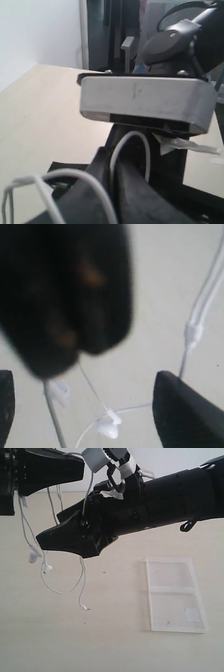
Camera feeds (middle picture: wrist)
The earbud seen at 109,428 lies at roughly 35.9 centimeters from the camera.
The lateral correction needed for the earbud seen at 109,428 is to the right.
The gripper, to aim squarely at the earbud seen at 109,428, must move in the image down.
